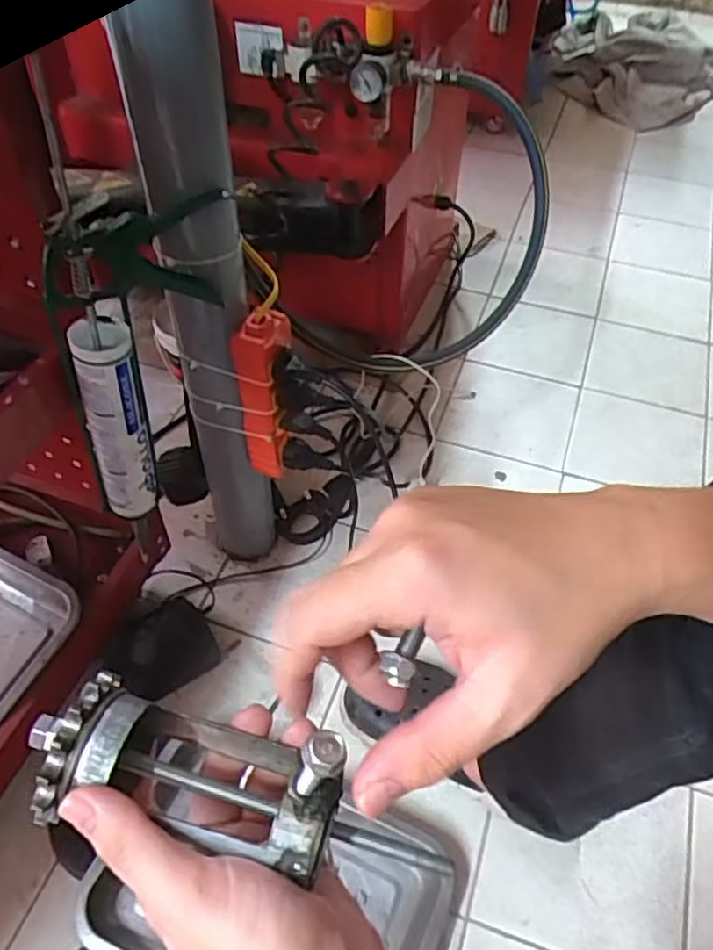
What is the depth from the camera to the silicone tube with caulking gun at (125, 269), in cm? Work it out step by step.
Edge pixels: (29, 55), (138, 521)
True span across the view ≈ 41.3 cm
Span in pixels = √((138 - 29)² + (521 - 55)²) = 479 px
Focal length ≈ 700 px
Distance from the camera = focal length · true span / span in pixels = 700 · 41.3 / 479 = 60.4 cm
